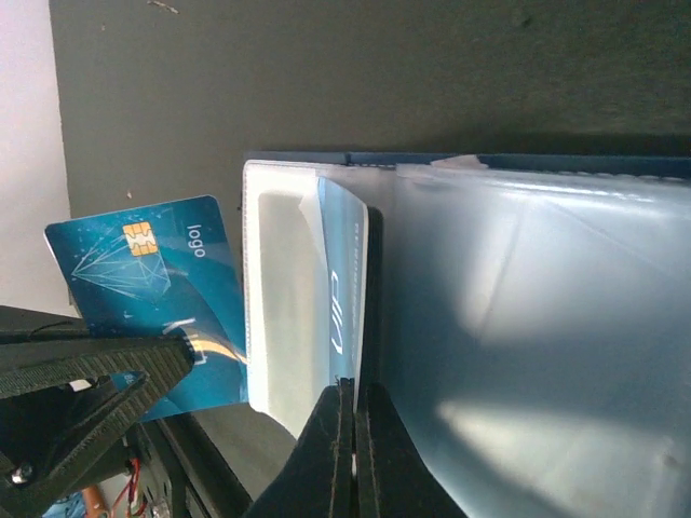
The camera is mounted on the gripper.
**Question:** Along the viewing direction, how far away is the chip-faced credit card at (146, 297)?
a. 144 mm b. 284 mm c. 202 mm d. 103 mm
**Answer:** a

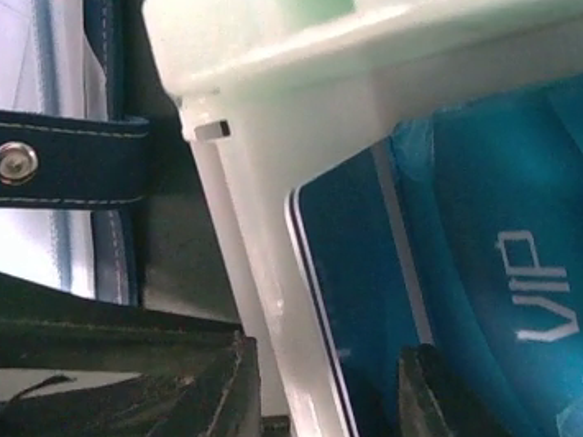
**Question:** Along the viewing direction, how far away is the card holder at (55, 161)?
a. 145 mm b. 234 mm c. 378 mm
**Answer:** a

